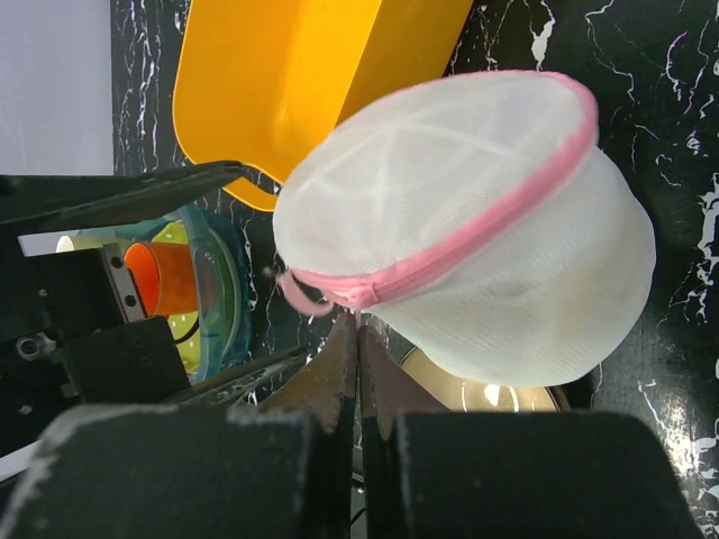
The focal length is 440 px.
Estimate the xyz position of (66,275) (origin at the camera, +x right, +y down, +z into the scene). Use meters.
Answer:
(-0.136, 0.001, 0.199)

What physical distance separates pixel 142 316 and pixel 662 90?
333 millimetres

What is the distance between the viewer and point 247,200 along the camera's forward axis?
0.350 meters

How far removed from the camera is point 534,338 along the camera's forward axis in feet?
0.661

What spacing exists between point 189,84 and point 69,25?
53.2 centimetres

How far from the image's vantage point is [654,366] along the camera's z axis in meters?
0.285

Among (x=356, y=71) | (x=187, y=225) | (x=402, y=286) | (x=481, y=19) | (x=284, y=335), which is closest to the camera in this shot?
(x=402, y=286)

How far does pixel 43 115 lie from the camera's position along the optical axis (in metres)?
0.715

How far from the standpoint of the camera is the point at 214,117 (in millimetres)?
426

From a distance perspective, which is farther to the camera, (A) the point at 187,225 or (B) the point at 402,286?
(A) the point at 187,225

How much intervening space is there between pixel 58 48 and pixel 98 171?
0.203 metres

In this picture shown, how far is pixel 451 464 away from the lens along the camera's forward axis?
0.035 m

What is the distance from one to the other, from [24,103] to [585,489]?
91.6 centimetres

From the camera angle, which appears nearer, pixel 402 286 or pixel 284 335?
pixel 402 286

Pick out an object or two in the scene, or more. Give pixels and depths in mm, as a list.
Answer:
- laundry bag [472, 168]: 172 mm
- tan bowl [483, 395]: 319 mm
- orange basket [303, 79]: 458 mm

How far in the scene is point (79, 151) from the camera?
0.759m

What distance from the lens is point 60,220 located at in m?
0.161

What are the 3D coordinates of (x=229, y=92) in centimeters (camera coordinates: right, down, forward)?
(-13.3, -18.0, 43.2)
